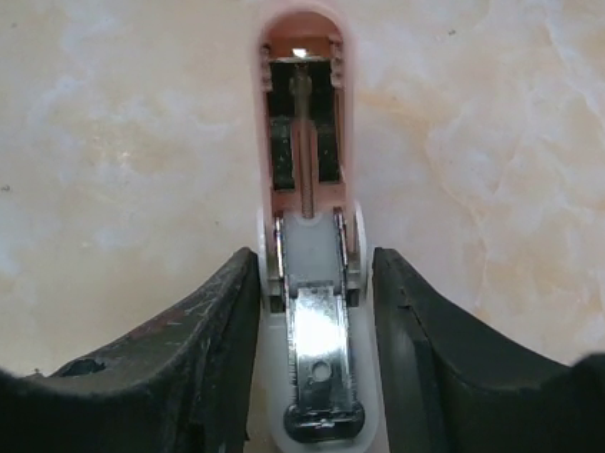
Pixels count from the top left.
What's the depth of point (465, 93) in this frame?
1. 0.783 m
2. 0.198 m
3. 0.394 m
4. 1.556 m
2.
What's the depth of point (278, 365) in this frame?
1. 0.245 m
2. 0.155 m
2.
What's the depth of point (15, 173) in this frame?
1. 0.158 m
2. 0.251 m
1.
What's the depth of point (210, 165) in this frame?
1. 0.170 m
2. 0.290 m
1.
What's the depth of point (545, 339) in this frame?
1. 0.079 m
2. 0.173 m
2.
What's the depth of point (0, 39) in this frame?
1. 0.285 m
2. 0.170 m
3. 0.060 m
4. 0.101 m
2.
